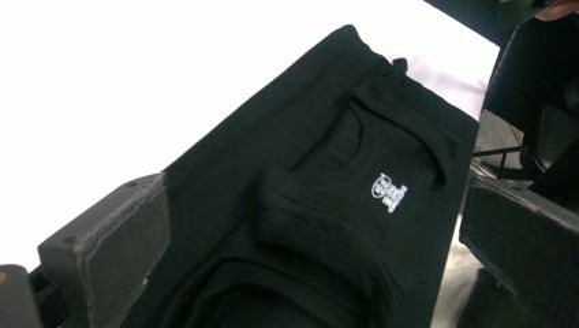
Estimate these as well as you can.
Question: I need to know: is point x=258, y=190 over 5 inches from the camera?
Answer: Yes.

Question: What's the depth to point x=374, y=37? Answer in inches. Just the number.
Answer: 15.0

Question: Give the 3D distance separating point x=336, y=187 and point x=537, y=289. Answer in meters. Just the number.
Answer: 0.152

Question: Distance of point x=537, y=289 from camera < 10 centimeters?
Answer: Yes.

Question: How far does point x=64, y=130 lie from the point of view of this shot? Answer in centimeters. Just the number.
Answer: 19.8

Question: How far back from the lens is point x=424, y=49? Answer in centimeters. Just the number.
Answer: 40.0

